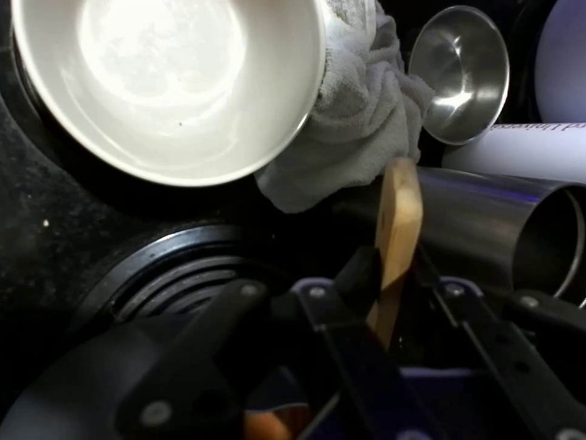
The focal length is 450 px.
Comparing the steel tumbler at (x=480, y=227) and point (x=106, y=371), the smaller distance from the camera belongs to the steel tumbler at (x=480, y=227).
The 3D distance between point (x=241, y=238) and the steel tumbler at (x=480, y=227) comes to 19 centimeters.
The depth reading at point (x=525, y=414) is 7 centimeters.
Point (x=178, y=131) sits 30 centimeters from the camera.
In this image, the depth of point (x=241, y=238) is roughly 36 centimeters.
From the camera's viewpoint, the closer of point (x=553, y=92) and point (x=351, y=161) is point (x=351, y=161).
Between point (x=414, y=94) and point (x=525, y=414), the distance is 28 centimeters.
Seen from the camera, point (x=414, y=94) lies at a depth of 32 centimeters.
